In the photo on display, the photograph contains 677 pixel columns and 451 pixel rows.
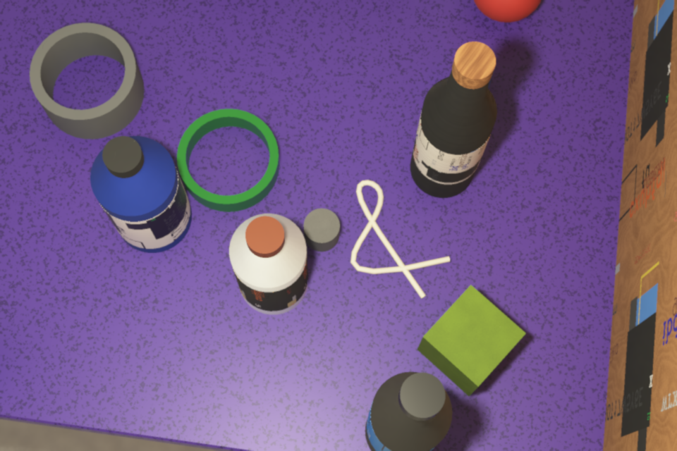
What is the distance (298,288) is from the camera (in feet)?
3.018

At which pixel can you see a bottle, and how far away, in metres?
[270,263], 0.851 metres

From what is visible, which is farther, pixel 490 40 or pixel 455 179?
pixel 490 40

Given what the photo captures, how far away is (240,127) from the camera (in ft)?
3.339

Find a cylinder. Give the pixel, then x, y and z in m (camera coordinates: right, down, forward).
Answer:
[321,230], at (-0.015, 0.004, 0.961)

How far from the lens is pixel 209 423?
941 millimetres

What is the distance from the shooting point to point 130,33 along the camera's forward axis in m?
1.045

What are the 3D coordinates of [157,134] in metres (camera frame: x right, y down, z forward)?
(-0.169, -0.085, 1.016)

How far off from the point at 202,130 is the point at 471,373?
332mm

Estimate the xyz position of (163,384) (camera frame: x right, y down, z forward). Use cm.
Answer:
(-15.2, 13.9, 95.0)

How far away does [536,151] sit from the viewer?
39.99 inches

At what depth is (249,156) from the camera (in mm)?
1011

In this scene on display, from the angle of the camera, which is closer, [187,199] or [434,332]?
[434,332]

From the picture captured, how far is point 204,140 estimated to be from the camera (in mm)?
1015

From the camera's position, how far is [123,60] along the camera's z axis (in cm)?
100.9

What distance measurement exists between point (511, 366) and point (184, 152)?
0.349 m

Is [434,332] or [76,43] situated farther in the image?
[76,43]

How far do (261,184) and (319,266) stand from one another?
0.296ft

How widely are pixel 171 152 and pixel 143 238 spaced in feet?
0.357
